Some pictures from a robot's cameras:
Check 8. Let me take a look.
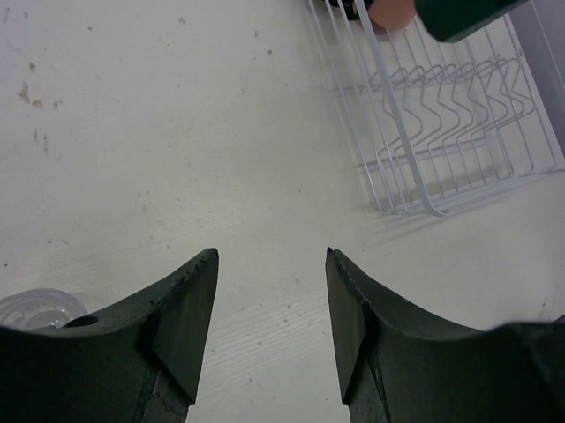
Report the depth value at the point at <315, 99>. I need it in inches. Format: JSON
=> {"value_in": 17.6}
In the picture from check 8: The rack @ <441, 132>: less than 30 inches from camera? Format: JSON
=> {"value": true}
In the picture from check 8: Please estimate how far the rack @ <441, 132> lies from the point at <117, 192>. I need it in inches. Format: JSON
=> {"value_in": 18.1}
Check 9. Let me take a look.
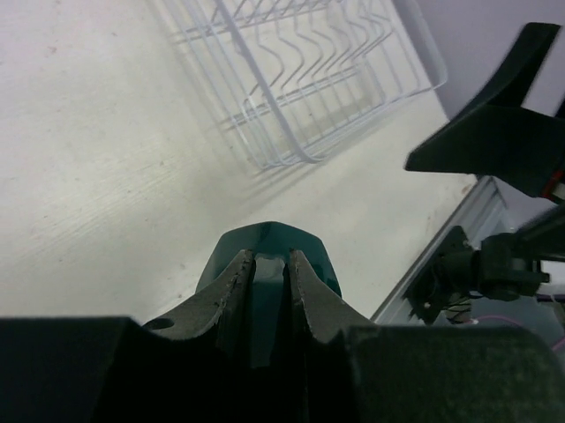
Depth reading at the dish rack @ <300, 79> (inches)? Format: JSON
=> {"value_in": 18.9}
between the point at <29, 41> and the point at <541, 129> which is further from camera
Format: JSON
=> {"value": "point at <29, 41>"}
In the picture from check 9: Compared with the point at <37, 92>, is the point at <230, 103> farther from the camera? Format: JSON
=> {"value": true}
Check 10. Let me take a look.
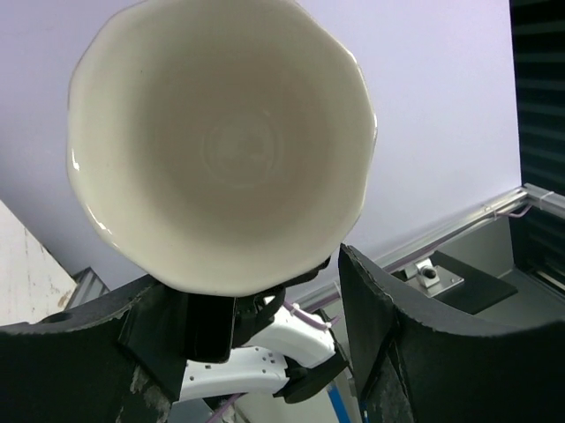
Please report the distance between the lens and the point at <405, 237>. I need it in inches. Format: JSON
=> {"value_in": 31.8}
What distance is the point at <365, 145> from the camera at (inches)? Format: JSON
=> {"value_in": 3.8}
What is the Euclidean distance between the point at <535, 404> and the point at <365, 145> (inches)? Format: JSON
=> {"value_in": 2.7}
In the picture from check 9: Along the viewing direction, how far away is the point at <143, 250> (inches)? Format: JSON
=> {"value_in": 12.8}
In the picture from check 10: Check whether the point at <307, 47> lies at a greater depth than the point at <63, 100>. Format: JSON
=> {"value": false}
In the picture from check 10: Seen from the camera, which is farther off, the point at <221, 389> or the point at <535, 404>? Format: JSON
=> {"value": "point at <221, 389>"}
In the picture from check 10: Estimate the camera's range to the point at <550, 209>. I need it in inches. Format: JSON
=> {"value_in": 31.4}
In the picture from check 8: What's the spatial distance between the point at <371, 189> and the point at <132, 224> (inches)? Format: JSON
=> {"value_in": 11.4}
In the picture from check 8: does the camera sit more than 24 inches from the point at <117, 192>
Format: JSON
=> {"value": false}
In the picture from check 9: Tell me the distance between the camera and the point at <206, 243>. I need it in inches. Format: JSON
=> {"value_in": 14.2}
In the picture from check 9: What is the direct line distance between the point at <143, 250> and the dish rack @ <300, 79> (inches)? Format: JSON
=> {"value_in": 12.3}
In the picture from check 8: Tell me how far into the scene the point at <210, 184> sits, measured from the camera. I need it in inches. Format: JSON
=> {"value_in": 14.7}
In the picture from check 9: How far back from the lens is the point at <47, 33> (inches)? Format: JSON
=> {"value_in": 12.1}
